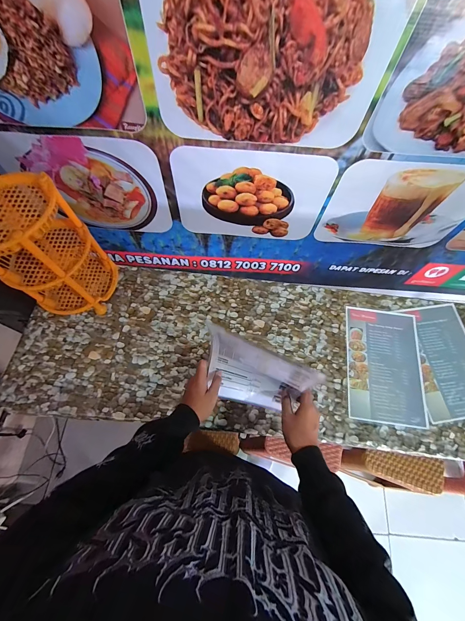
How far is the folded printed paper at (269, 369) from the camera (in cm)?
58.4
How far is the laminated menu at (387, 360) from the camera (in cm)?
78.6
